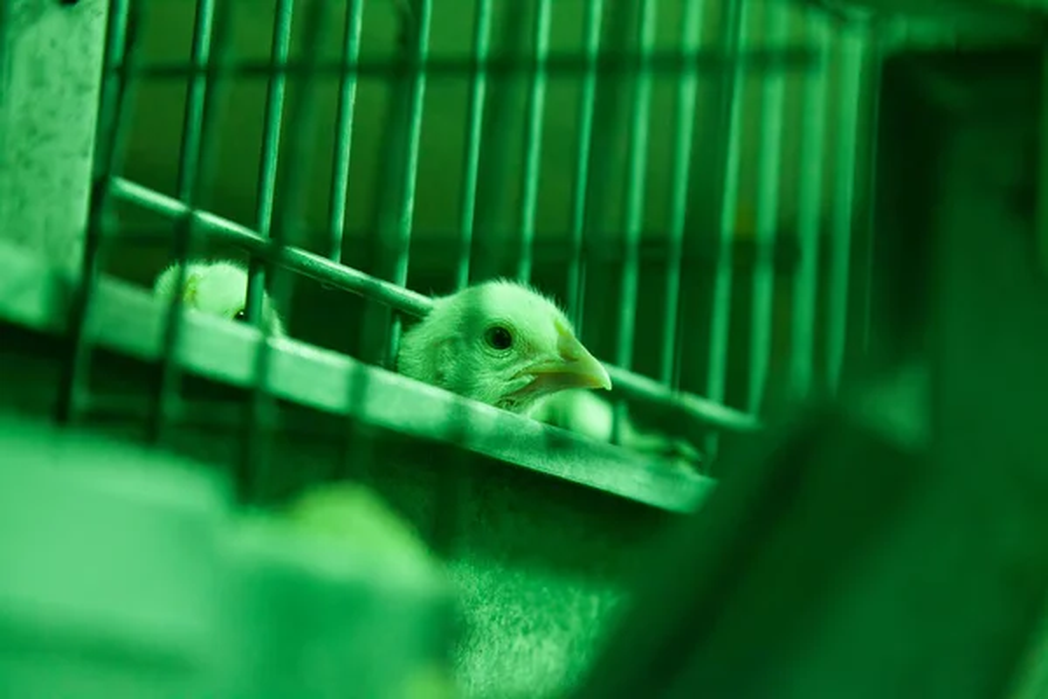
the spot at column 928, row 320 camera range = 67 cm.
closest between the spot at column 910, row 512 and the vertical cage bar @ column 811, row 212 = The spot at column 910, row 512.
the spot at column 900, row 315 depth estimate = 67 cm.
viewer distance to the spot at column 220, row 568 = 62 cm.
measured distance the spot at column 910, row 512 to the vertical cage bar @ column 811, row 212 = 63 cm.
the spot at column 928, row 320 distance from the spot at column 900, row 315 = 1 cm.
